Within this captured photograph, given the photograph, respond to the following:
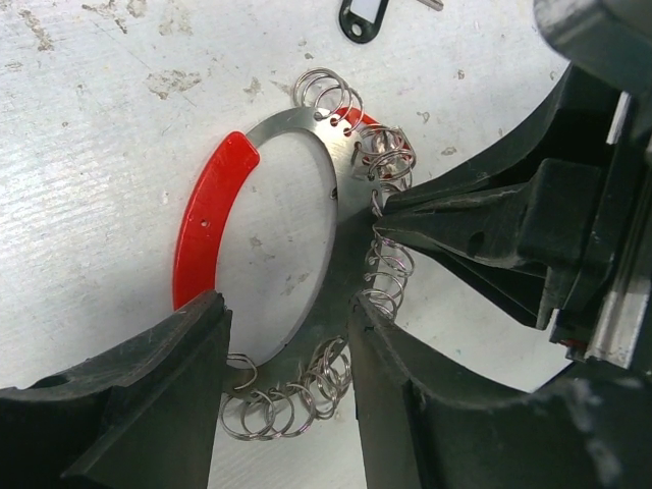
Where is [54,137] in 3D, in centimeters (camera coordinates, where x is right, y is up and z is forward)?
(-10.1, 4.0, 15.8)

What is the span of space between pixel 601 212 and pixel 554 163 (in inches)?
0.64

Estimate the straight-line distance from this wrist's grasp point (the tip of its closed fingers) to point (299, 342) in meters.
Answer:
0.059

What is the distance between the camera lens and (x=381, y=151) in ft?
0.717

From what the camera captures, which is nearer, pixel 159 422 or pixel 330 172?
pixel 159 422

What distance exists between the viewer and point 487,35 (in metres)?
0.261

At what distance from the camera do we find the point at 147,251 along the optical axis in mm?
172

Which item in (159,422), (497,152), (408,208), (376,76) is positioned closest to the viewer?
(159,422)

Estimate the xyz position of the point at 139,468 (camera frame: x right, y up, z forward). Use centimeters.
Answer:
(-3.0, -3.6, 6.9)

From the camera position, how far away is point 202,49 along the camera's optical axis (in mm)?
184

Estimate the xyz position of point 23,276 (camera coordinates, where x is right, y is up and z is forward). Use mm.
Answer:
(-109, -12, 152)

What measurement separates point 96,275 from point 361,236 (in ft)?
0.390

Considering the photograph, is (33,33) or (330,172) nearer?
(33,33)

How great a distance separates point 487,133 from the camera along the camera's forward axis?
260 millimetres

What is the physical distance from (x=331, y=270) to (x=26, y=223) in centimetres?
12.6

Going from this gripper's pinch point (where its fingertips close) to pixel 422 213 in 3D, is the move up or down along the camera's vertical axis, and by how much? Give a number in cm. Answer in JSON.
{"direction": "up", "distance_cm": 3.1}

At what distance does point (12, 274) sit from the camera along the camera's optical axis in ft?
0.495

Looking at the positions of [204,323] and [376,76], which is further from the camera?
[376,76]

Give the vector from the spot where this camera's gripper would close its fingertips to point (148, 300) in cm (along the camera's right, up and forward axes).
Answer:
(-5.7, -0.3, 2.3)

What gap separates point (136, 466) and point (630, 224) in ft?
0.361

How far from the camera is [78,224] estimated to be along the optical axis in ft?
0.529

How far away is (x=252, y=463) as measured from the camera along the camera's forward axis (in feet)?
0.626

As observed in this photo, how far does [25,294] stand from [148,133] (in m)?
0.076

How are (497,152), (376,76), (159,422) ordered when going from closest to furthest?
(159,422)
(497,152)
(376,76)

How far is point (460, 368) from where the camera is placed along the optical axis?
0.280ft

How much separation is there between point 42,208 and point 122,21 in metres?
0.080

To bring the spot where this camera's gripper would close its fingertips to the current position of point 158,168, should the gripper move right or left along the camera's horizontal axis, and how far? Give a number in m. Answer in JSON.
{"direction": "left", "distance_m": 0.054}
